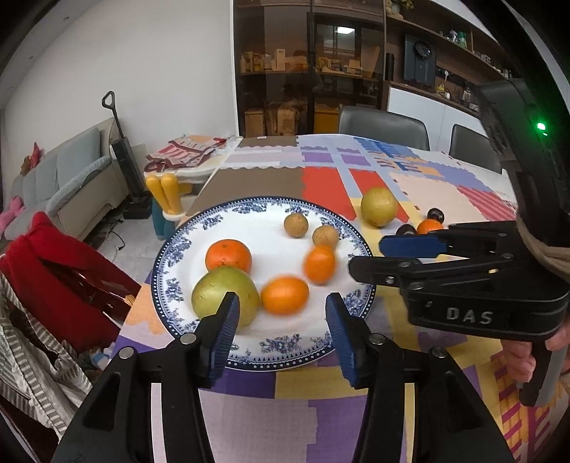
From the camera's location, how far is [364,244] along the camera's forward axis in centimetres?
21.8

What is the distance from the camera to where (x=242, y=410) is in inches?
4.49

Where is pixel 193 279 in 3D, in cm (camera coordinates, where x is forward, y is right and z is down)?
(19.3, -8.4, 3.5)

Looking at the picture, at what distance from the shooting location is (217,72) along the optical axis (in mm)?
1113

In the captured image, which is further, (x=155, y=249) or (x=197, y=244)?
(x=155, y=249)

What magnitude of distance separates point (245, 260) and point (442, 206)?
1.142ft

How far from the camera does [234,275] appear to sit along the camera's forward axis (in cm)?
14.4

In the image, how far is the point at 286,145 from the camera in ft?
1.73

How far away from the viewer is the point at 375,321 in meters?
0.16

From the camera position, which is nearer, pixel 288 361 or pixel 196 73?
pixel 288 361

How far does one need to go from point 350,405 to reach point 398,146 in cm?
72.6

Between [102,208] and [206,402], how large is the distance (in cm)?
189.8

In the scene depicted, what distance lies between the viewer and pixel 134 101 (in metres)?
1.16

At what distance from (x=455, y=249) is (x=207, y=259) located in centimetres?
19.9

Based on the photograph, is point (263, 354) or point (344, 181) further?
point (344, 181)

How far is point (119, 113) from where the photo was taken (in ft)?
3.95

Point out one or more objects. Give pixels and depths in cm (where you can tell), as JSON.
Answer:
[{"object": "desk", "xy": [249, 410], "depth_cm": 11.5}, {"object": "dark fruit", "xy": [406, 230]}, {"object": "plate", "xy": [178, 246], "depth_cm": 21.7}, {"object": "orange", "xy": [429, 225], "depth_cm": 21.5}]

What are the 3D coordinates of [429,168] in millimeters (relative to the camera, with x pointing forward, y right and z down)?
(457, 384, -194)
